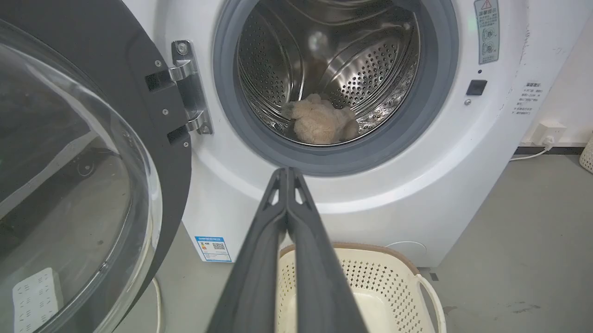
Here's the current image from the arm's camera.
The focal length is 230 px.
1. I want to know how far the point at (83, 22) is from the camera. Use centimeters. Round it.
19
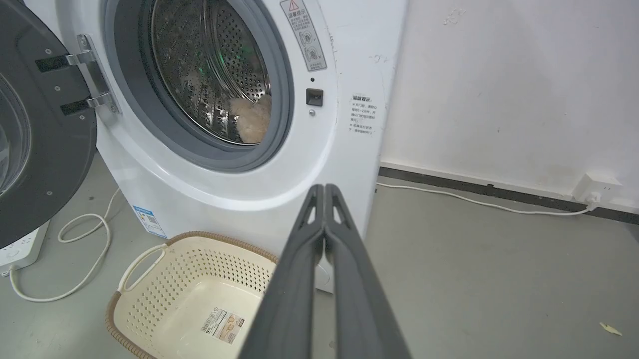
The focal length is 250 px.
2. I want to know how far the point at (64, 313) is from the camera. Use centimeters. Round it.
56
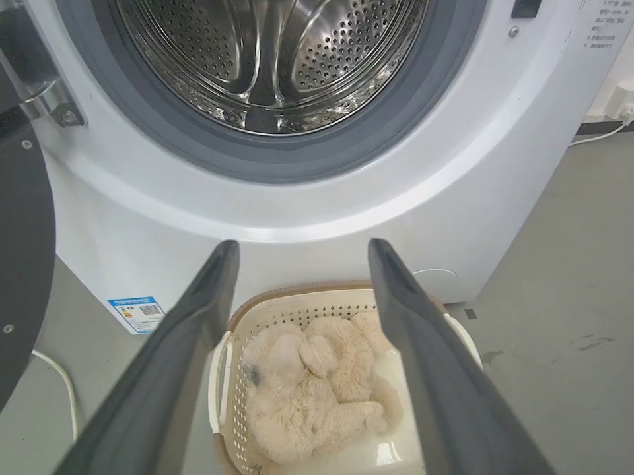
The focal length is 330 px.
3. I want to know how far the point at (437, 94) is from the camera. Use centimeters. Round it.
31
